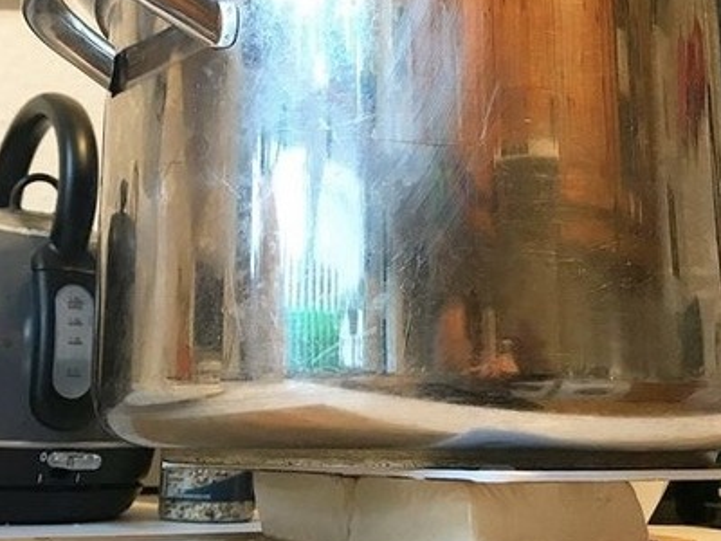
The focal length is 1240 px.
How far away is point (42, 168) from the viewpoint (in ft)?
3.47

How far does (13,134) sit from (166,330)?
1.37ft

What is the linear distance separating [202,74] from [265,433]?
0.15m

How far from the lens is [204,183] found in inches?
19.2

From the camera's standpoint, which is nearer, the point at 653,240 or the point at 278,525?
the point at 653,240

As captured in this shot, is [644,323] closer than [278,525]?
Yes

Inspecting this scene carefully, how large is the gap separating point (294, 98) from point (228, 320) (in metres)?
0.09

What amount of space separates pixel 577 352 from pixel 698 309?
63 millimetres

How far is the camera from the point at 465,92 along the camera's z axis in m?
0.45

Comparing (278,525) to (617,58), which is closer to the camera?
(617,58)

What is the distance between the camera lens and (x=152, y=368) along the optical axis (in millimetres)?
499

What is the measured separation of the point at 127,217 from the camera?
53 cm

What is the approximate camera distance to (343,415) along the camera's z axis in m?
0.45

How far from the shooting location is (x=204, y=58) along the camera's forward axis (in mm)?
497

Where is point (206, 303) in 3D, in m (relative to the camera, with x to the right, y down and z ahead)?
(-0.06, 0.01, 0.48)

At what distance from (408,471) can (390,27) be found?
0.17 meters

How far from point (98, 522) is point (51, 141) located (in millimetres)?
392

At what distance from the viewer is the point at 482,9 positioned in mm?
459

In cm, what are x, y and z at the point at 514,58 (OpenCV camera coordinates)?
(6, -8, 46)

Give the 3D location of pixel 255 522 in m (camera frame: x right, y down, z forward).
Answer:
(-0.07, 0.16, 0.81)

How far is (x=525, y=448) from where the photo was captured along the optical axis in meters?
0.46
